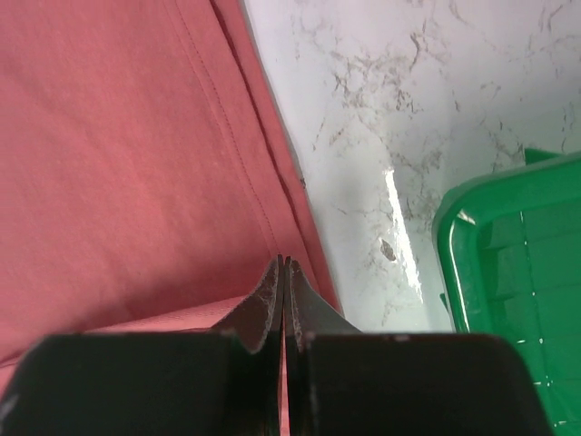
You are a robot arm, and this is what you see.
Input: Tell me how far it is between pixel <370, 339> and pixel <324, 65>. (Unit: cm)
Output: Approx. 15.3 cm.
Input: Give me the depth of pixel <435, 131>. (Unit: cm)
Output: Approx. 16.4 cm.
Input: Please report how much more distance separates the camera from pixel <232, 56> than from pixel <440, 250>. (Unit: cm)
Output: Approx. 4.6 cm.
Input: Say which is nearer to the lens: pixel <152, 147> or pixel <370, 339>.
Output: Pixel <370, 339>.
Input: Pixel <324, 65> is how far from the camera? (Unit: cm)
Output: Approx. 16.3 cm.
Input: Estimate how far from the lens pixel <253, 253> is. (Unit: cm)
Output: Approx. 19.0 cm.
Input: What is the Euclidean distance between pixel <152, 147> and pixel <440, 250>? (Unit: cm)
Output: Approx. 14.8 cm.
